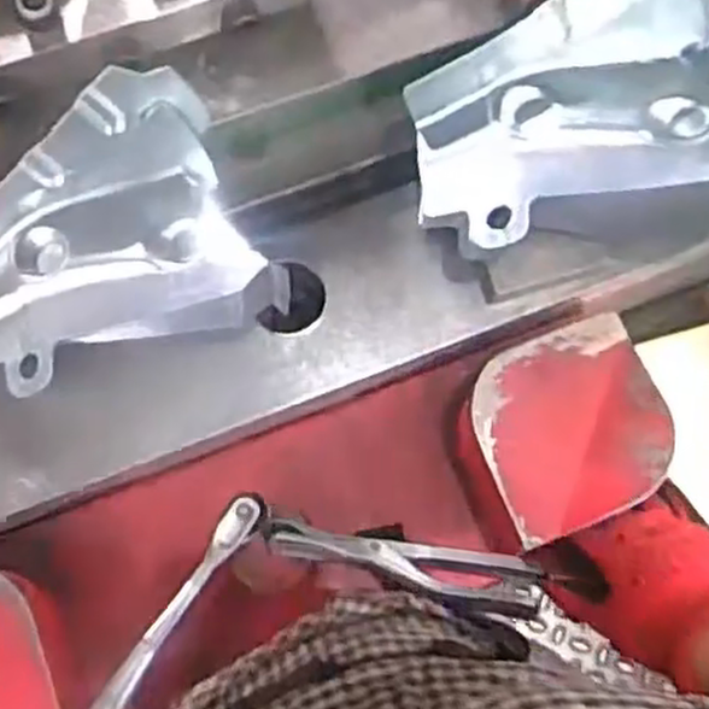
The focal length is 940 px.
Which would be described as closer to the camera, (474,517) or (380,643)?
(380,643)

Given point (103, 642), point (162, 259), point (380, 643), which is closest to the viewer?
point (380, 643)

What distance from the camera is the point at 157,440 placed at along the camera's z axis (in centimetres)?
61.8

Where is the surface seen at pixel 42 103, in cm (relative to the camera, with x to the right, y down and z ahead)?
(-19.5, -15.7, 57.7)

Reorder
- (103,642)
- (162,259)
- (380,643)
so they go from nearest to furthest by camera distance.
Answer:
(380,643)
(162,259)
(103,642)

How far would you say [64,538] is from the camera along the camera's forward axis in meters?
0.613

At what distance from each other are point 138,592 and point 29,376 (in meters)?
0.171

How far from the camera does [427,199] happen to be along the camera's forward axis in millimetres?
594

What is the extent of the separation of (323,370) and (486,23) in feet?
0.826

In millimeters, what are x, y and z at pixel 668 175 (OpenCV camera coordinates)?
(179, -102, 544)

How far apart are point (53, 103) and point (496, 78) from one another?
0.906 ft

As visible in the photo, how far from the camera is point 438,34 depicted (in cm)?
62.2

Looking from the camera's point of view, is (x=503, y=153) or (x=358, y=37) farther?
(x=358, y=37)

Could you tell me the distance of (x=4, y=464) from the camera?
1.964 feet

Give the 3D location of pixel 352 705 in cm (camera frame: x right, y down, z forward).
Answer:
(-0.1, 15.2, 41.1)

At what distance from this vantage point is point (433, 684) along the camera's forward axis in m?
0.416

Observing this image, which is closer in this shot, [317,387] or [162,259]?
[162,259]

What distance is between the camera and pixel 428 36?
622mm

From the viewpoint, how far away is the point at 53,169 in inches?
22.00

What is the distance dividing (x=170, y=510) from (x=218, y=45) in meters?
0.311

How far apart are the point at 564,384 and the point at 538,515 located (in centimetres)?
8.6

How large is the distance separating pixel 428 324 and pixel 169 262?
0.179 meters

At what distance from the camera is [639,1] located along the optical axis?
1.823ft
